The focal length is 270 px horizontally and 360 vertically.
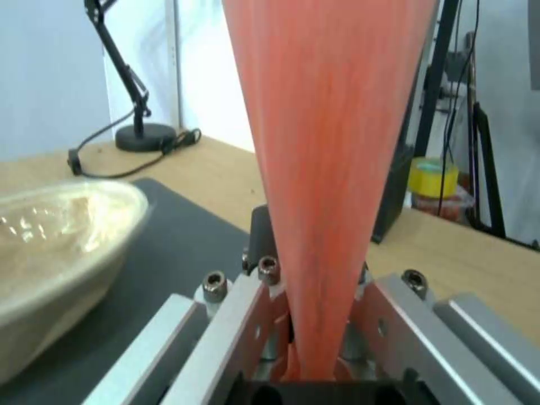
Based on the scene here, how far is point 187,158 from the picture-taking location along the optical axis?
2.093 ft

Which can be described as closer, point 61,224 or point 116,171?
point 61,224

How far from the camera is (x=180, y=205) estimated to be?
457 mm

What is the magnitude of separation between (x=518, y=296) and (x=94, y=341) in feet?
1.599

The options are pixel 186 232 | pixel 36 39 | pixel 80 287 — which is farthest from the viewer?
pixel 36 39

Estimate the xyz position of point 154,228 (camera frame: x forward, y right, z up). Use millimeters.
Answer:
(397, -170, -30)

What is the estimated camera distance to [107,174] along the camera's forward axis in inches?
21.13

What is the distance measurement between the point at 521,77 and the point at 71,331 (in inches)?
104.54

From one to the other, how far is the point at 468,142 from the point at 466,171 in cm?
28.3

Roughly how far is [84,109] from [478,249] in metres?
1.188

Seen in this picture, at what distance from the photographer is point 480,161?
194.4 cm

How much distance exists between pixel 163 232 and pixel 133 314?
0.419 ft

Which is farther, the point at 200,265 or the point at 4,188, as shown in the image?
the point at 4,188

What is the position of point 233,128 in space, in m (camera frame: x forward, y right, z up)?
(0.742, -0.102, 0.148)

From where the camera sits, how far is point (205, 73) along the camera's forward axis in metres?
0.764

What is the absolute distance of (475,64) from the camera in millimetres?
1843

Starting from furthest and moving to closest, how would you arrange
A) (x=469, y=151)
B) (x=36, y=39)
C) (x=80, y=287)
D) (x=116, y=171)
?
(x=469, y=151)
(x=36, y=39)
(x=116, y=171)
(x=80, y=287)

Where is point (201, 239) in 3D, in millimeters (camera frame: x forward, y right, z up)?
(387, -99, -41)

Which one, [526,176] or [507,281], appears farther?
[526,176]

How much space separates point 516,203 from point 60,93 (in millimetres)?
2853

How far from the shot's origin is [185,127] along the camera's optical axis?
86.8cm

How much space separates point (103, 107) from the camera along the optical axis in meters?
1.029

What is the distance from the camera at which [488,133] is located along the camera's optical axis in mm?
1579
